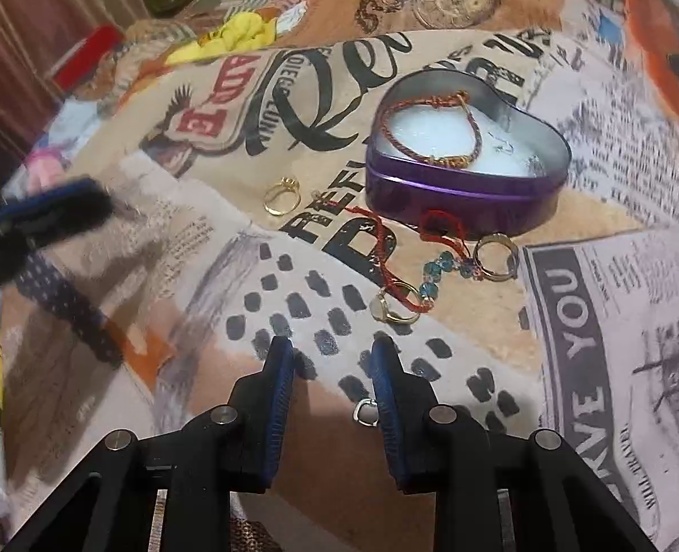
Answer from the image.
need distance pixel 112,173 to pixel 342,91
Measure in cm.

Estimated: 18.2cm.

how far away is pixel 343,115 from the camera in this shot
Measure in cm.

The camera is 21.7cm from pixel 343,115.

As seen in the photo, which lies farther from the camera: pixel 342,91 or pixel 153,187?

Pixel 342,91 is farther.

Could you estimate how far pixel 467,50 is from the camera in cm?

Estimated at 21.1cm.

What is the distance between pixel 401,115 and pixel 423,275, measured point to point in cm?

8.4cm or so.

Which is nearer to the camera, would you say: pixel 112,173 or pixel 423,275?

I'd say pixel 423,275.

